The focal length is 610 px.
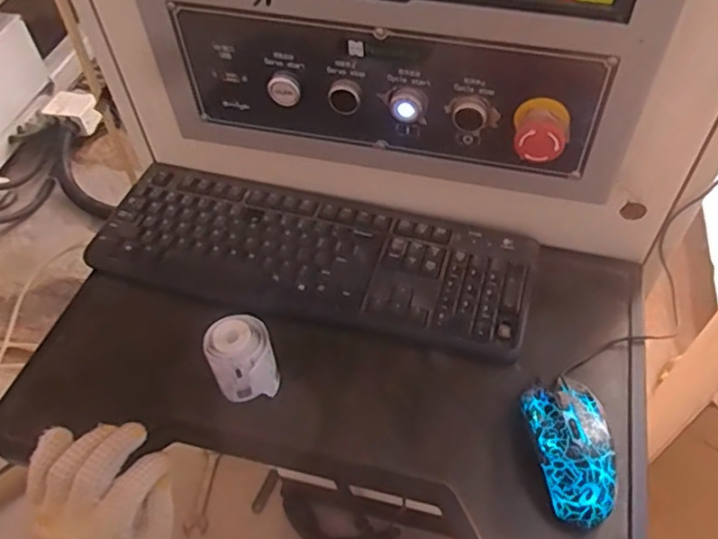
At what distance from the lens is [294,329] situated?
1.877 feet

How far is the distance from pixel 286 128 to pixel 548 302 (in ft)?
0.999

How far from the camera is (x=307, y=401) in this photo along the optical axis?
0.541 m

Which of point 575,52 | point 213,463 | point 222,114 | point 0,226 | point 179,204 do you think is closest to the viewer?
point 575,52

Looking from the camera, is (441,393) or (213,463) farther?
(213,463)

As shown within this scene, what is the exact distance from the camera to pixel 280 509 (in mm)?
1542

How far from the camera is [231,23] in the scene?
0.516 meters

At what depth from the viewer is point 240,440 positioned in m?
0.526

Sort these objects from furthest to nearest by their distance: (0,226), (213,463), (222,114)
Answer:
(0,226) → (213,463) → (222,114)

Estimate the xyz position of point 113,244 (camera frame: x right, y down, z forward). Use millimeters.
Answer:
(-245, -25, 627)

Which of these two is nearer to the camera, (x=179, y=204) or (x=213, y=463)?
(x=179, y=204)

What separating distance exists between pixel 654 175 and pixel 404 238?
24.2 cm

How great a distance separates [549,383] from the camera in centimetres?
54.1

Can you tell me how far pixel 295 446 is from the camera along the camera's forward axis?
0.521 metres

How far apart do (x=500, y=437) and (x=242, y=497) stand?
1.210 m

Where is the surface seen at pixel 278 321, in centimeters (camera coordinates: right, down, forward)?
(-7.4, 4.8, 57.7)

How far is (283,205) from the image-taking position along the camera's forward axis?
0.660 meters

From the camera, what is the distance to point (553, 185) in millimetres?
557

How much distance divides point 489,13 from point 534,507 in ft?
1.250

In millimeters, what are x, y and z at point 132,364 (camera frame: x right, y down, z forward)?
(-202, 85, 560)

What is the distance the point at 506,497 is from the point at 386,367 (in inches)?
5.90

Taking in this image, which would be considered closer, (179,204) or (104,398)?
(104,398)

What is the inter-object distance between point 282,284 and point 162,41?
24.4 centimetres
